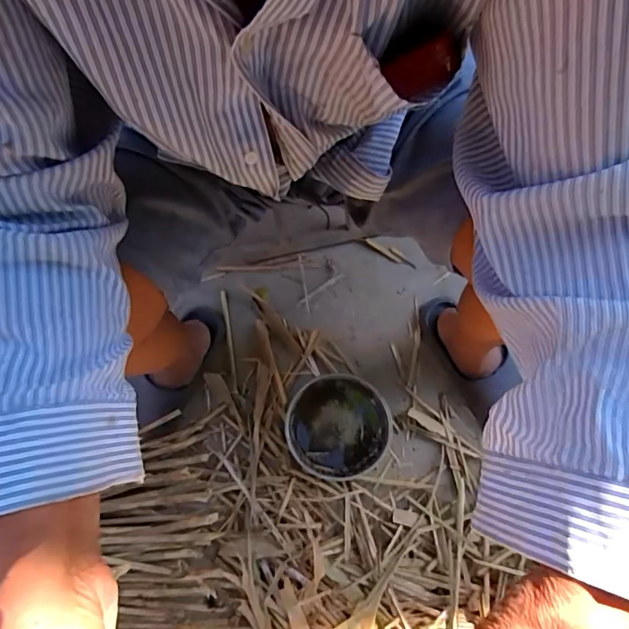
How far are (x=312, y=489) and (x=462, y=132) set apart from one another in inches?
23.58

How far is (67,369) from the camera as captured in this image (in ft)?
0.95

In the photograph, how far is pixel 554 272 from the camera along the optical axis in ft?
0.99

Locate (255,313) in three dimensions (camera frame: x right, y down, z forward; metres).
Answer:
(-0.108, -0.001, 0.853)

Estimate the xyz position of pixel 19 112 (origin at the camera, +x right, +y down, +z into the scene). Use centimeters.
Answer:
(-15.7, -10.7, 25.1)

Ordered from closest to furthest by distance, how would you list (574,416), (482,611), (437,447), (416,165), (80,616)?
(80,616), (574,416), (416,165), (482,611), (437,447)

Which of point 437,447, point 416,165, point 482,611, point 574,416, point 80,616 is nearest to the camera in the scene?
point 80,616

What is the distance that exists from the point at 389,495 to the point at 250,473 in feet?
0.75

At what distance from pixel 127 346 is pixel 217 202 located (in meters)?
0.21

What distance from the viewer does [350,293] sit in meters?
0.87

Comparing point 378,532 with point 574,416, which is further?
point 378,532

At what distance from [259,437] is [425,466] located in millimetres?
282

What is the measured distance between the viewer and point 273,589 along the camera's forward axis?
69.2 centimetres

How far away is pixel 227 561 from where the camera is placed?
715 millimetres

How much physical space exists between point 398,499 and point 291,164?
0.58m

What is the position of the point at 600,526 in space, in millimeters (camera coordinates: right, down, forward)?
(155, 115, 252)

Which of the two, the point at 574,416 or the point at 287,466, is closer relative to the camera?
the point at 574,416

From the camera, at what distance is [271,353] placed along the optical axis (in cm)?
81.7

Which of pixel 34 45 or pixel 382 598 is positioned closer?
pixel 34 45

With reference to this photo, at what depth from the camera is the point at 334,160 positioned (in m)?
0.46

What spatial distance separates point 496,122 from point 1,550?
1.233ft

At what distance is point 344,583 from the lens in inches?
27.15

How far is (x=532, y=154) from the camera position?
289 millimetres
